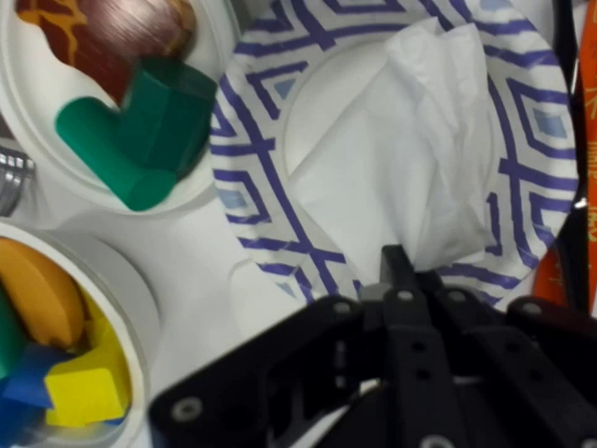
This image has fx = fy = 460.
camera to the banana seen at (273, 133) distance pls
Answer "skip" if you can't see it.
skip
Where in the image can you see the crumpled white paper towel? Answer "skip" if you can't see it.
(398, 149)
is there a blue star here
No
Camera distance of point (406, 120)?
15.6 centimeters
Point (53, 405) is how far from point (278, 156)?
17.6 centimeters
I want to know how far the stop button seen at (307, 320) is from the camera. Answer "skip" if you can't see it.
skip
